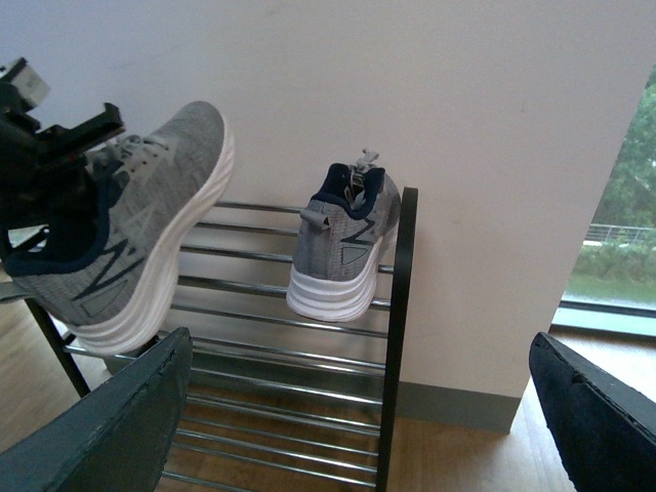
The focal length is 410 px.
In this picture, how far from the camera is the spot at [458, 193] in mm? Digits only.
557
From the camera, how far is the spot at [615, 149] in mm? Digits only.
499
I'd like the distance from the camera to the spot at [183, 340]. Answer in mm. Digits only.
94
